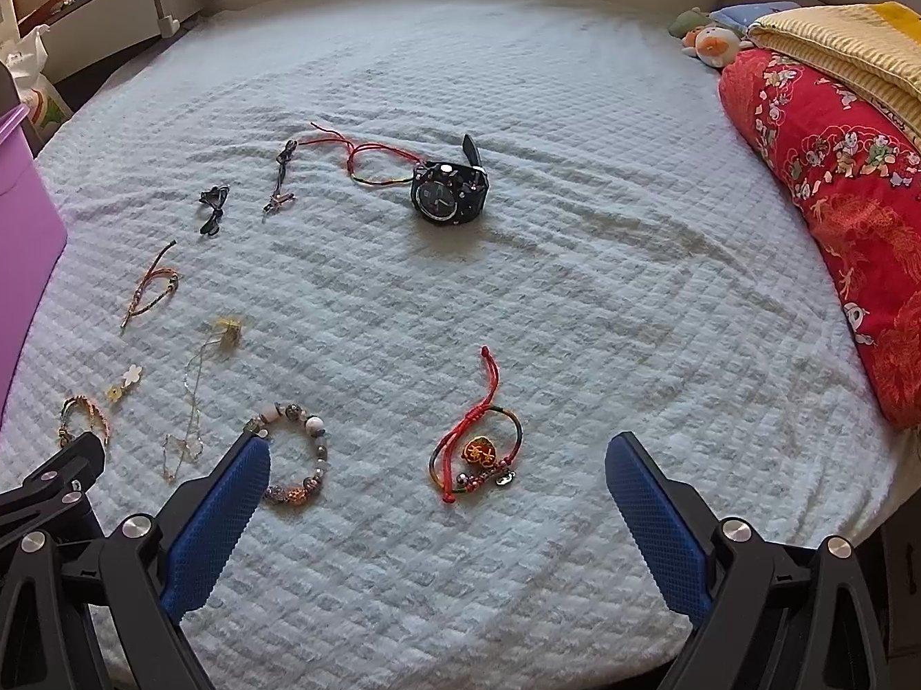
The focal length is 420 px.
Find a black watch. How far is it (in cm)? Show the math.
Position in the image: (450, 192)
Edges: (435, 161), (471, 221)
Size in the image = sqrt((471 - 435)^2 + (221 - 161)^2) = 70 px
Physical size: about 6.0 cm
Distance from the camera = focal length * physical size / size in the image = 420 * 6.0 / 70 = 36.0 cm
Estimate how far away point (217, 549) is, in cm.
7.9
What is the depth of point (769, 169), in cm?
47.9
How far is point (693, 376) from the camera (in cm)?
28.3
